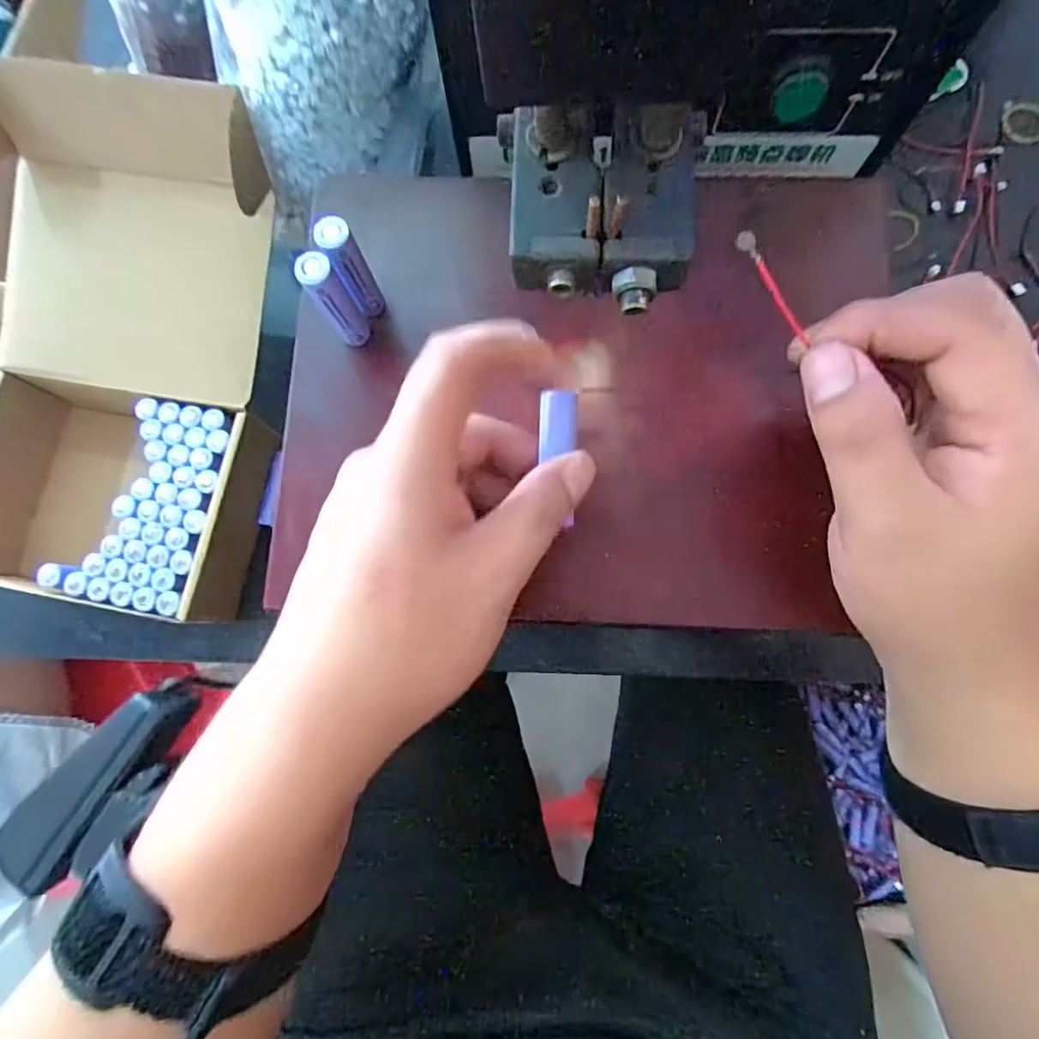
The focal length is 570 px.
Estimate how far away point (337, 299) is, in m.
0.234
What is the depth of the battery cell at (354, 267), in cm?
24.4
